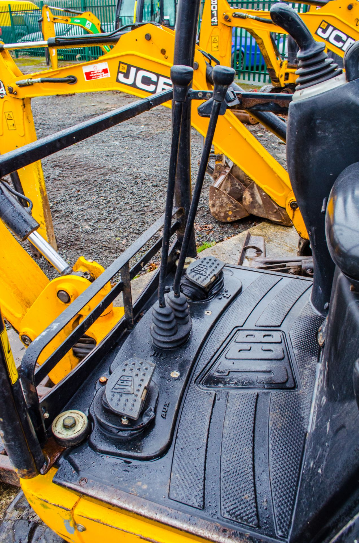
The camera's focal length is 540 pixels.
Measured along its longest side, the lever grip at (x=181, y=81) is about 7cm.
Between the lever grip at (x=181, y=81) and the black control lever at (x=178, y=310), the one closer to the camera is the lever grip.
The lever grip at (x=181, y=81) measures 4cm across.
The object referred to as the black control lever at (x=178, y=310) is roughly 62cm long.
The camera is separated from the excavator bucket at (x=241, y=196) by 278cm.
